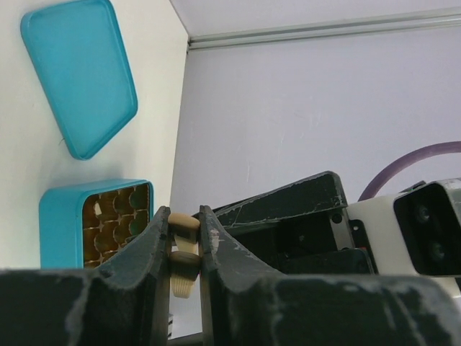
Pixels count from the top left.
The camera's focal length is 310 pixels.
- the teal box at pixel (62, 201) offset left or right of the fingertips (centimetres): left 14
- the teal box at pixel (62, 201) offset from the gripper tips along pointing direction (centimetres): 12
